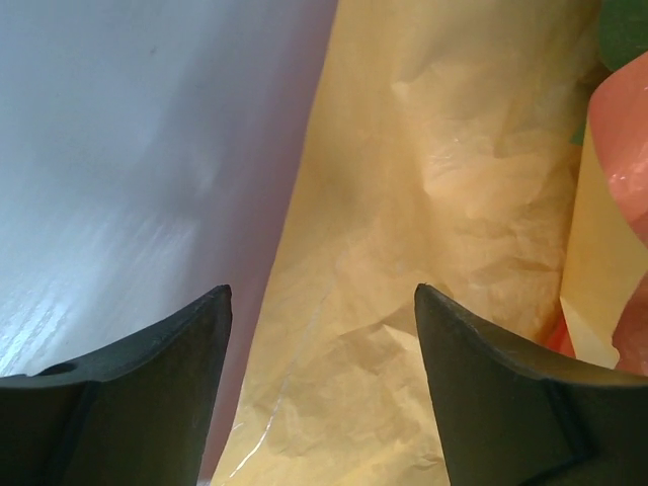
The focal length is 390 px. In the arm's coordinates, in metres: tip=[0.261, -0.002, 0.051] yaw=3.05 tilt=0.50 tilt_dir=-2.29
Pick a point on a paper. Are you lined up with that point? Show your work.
Paper: at (437, 179)
Spot straight below the gripper: (301, 243)
Gap right in the image ~ 0.063 m
Gap up in the image ~ 0.024 m
Image right, in the arm's axes = (cos(yaw), sin(yaw)) = (cos(3.05), sin(3.05)) = (-0.996, 0.091)
Image up, in the arm's axes = (-sin(yaw), cos(yaw)) = (-0.091, -0.996)
Move = gap right * image right + gap up * image up = 0.063 * (-0.996, 0.091) + 0.024 * (-0.091, -0.996) = (-0.065, -0.018) m
Target = tip + move = (0.261, -0.002) + (-0.065, -0.018) = (0.196, -0.020) m
Length of the move = sqrt((-0.065)**2 + (-0.018)**2) = 0.067 m
Lined up (within 0.02 m)? 0.067 >= 0.02, so no
